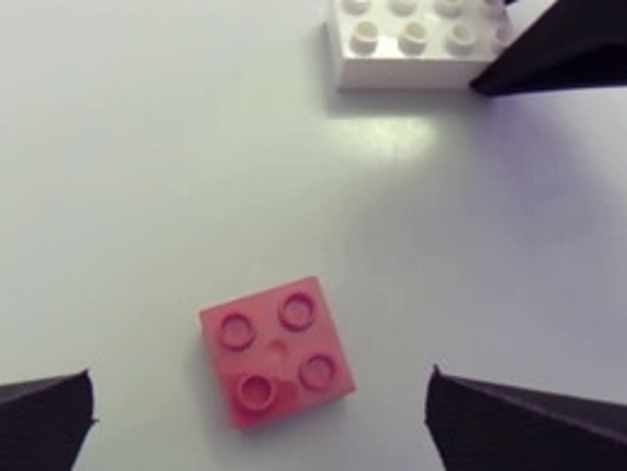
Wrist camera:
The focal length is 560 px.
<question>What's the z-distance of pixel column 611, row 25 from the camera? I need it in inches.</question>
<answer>4.8</answer>
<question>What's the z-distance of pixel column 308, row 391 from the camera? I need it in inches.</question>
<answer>5.2</answer>
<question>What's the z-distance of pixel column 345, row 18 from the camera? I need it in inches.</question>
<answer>6.8</answer>
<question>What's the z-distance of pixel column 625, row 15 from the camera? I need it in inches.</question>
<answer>4.6</answer>
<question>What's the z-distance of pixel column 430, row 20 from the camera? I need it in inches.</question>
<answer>7.0</answer>
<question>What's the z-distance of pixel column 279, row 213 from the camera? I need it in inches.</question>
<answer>6.5</answer>
